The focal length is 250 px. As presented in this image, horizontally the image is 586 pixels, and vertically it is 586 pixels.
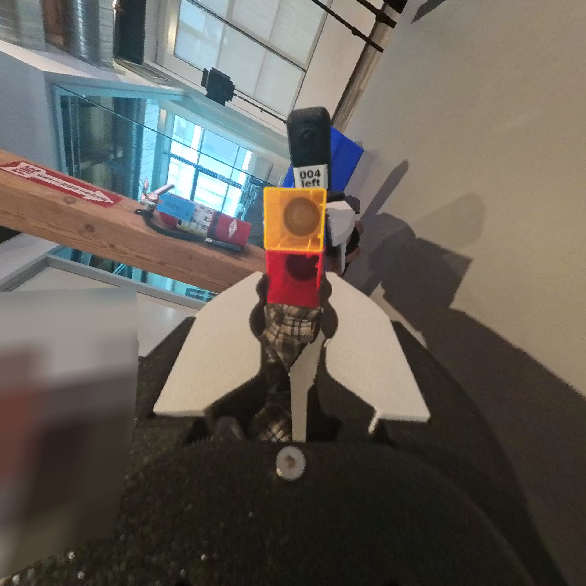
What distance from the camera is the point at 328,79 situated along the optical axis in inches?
158.38

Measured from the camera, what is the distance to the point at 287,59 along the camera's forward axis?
12.996 feet

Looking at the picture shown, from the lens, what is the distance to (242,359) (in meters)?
0.076

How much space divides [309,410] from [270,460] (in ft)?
1.081

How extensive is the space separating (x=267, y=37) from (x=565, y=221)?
17.711 ft

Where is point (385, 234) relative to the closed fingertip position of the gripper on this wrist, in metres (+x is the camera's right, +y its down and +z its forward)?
(0.117, -0.065, 0.169)

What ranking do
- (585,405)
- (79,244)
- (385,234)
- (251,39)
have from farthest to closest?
1. (251,39)
2. (79,244)
3. (385,234)
4. (585,405)

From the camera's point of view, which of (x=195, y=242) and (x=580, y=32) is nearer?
(x=580, y=32)

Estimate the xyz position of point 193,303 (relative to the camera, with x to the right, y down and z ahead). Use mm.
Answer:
(-1020, 111, 2524)

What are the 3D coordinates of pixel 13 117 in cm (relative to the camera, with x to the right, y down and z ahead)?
(-198.2, -124.6, 174.4)

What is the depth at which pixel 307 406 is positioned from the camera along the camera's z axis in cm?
35.5

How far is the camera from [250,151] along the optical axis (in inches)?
169.93

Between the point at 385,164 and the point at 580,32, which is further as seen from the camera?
the point at 385,164

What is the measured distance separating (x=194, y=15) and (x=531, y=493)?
5.724 meters

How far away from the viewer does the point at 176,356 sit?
7.7 centimetres

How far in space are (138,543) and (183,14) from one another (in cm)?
573.3

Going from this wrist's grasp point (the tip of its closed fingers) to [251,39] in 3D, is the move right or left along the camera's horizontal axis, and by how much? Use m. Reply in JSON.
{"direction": "left", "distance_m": 0.647}

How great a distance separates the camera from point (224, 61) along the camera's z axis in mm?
3950

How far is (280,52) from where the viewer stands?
3.907 m

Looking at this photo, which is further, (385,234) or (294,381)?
(294,381)

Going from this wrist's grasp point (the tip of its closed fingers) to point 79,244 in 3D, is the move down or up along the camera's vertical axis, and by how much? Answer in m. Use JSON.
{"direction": "up", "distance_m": 0.156}

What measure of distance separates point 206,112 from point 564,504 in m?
5.109

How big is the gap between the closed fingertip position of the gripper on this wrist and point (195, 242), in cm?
82.4

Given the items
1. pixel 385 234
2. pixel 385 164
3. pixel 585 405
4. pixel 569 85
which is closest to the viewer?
pixel 585 405

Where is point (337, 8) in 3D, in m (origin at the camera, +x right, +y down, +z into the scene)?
(0.644, -4.093, 3.539)

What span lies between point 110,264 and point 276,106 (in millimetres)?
3732

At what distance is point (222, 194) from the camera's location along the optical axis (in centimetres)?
460.0
